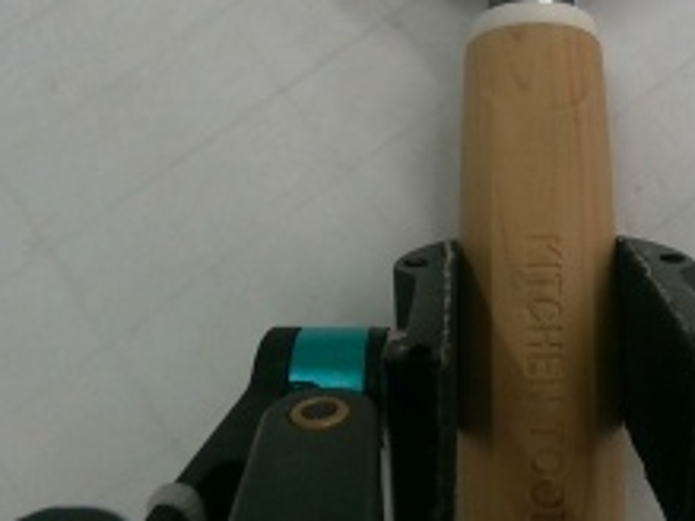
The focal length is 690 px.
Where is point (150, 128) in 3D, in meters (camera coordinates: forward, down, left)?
(0.127, -0.023, 0.033)

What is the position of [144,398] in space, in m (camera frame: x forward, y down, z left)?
(0.116, 0.022, 0.031)

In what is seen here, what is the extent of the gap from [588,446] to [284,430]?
3.7 centimetres

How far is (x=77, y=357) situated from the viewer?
0.120 m

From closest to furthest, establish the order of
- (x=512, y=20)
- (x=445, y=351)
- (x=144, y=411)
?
(x=445, y=351), (x=512, y=20), (x=144, y=411)

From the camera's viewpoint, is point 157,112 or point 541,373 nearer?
point 541,373

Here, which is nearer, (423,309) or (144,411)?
(423,309)

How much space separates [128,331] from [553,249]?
0.072 meters

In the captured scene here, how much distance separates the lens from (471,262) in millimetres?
87

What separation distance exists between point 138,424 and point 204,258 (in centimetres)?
2.8

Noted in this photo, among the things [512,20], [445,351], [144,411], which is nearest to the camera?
[445,351]

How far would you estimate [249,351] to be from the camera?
4.53 inches

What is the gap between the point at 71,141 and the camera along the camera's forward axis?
0.129m

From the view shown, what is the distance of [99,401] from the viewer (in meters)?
0.118

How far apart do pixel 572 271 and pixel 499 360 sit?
0.014m

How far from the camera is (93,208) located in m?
0.125

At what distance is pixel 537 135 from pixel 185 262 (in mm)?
63

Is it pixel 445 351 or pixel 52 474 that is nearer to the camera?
pixel 445 351

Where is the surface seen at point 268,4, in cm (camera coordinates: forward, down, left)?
(12.9, -4.6, 1.4)

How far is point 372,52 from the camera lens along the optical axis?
0.123 m

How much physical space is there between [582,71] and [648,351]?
0.125 ft

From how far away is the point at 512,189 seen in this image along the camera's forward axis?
0.085 m

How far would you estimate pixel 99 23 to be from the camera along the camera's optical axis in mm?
134
